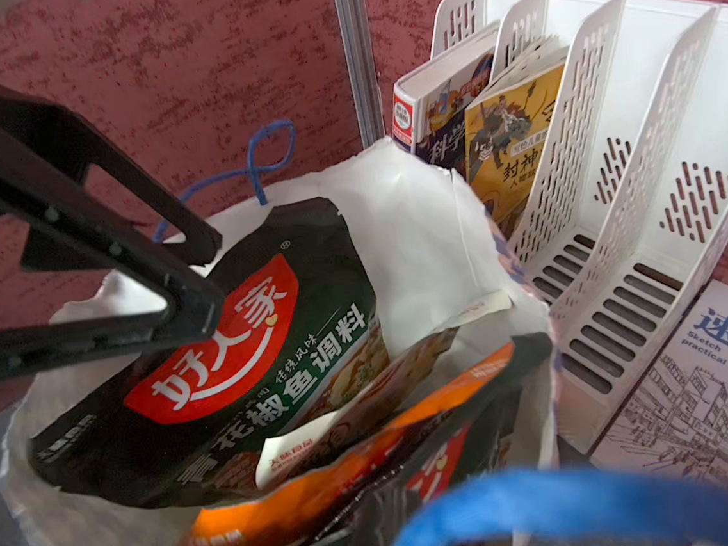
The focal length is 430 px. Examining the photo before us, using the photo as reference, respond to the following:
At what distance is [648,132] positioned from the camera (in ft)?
1.165

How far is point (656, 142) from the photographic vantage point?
1.249 feet

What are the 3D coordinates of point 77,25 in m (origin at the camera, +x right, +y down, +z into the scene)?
(-0.312, -0.252, 0.490)

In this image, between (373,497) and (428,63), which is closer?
(373,497)

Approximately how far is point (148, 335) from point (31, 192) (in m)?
0.045

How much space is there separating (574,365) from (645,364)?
6.7 cm

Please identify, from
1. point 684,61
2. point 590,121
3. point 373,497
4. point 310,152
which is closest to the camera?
point 373,497

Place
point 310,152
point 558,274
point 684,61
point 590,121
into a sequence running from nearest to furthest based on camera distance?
point 684,61
point 590,121
point 558,274
point 310,152

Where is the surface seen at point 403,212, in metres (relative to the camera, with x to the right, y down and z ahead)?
(0.027, -0.038, 0.286)

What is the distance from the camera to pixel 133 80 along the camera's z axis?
0.545 meters

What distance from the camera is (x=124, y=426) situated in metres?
0.188

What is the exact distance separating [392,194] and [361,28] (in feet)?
1.661

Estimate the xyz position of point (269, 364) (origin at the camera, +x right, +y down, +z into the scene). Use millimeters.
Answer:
(-45, 41, 209)

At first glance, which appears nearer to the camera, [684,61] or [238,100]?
[684,61]

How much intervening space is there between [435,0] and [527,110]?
25.0 centimetres

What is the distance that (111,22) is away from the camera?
0.507 meters

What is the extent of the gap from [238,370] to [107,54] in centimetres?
48.4

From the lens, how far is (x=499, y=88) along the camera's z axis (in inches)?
15.42

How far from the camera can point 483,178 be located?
43.5 cm

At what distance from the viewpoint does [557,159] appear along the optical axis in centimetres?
44.1

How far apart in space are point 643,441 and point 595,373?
0.076 metres

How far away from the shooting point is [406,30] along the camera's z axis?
632 millimetres
